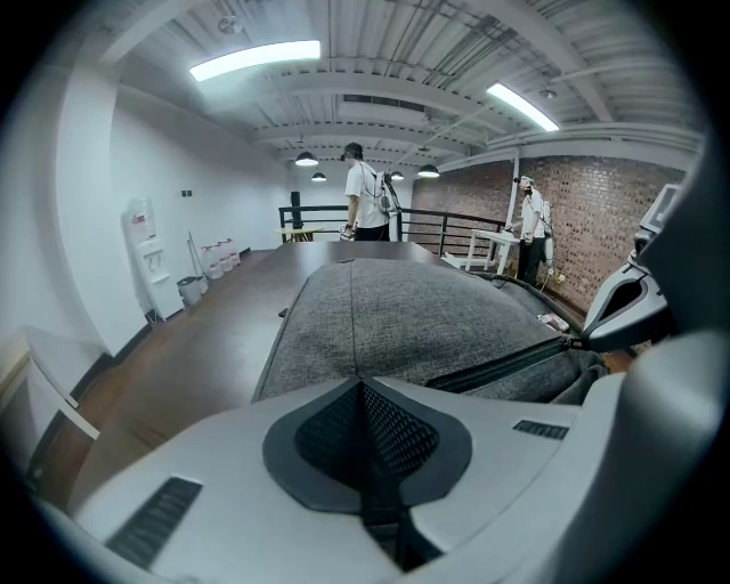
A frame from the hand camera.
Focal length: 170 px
Query: Depth estimate for the person at column 363, row 201, please.
1: 10.6 feet
2: 5.0 feet
Result: 2: 5.0 feet
Query: distance from camera to the spot at column 500, row 225?
1: 9.7 feet
2: 2.6 feet
3: 1.3 feet
4: 5.0 feet
Result: 1: 9.7 feet
Query: The spot at column 365, row 131 and the spot at column 372, row 275: which one is nearer to the camera?
1: the spot at column 365, row 131
2: the spot at column 372, row 275
Result: 2: the spot at column 372, row 275
Query: For the spot at column 200, row 254 and the spot at column 282, row 306, how much farther from the camera is the first?
1: 11.4 feet
2: 2.6 feet
3: 5.4 feet
4: 1.2 feet
Result: 3: 5.4 feet
Query: How far is the person at column 363, row 201 away from the spot at column 200, row 254?
1: 8.2 feet
2: 13.9 feet
3: 23.4 feet
Result: 1: 8.2 feet
Query: Is distance camera to the spot at column 261, row 253 smaller than 5 feet?
1: No
2: Yes
Result: 1: No
Query: Please give distance of the spot at column 372, row 275 from the spot at column 365, row 131.
1: 10.6 feet
2: 23.7 feet
3: 7.1 feet
4: 15.9 feet
Result: 4: 15.9 feet
